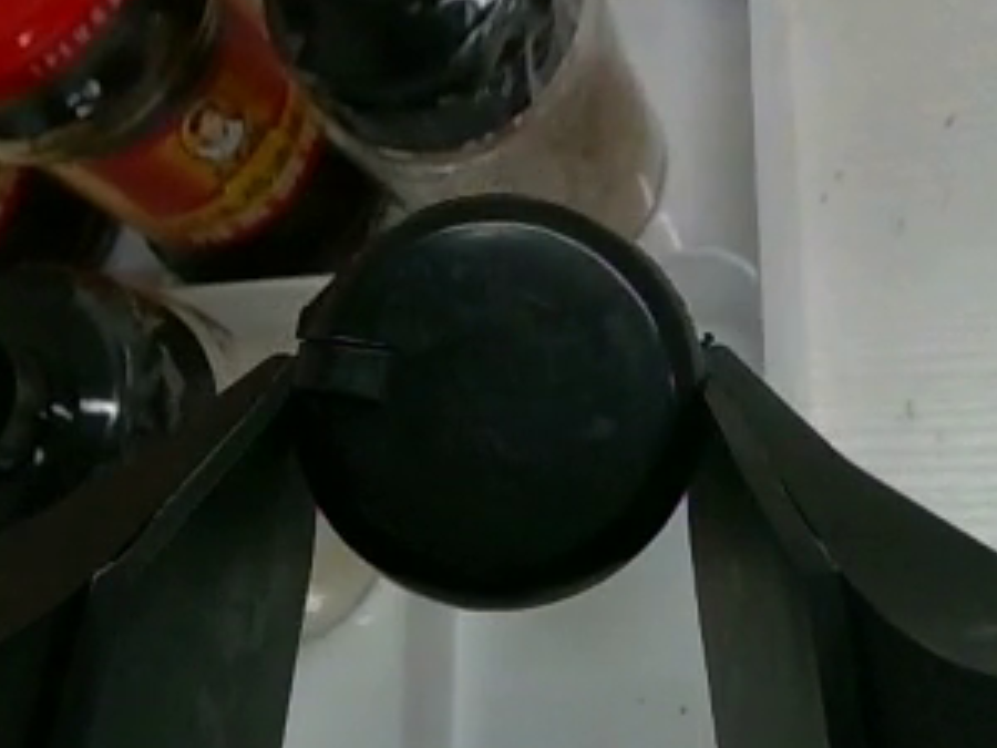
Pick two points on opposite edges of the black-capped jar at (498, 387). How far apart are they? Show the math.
Actual size ≈ 4.2 cm
Opposite edges: (498, 197), (498, 610)
Size in the image = 610 − 197 = 413 px
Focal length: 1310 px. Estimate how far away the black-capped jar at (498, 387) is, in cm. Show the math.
Depth = focal length × actual size ÷ size in the image = 1310 × 4.2 ÷ 413 = 13.3 cm
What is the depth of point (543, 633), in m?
0.29
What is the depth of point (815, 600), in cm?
7.9
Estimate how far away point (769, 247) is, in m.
0.27
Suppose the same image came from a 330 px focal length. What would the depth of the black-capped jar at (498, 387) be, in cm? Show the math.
Depth = focal length × actual size ÷ size in the image = 330 × 4.2 ÷ 413 = 3.4 cm
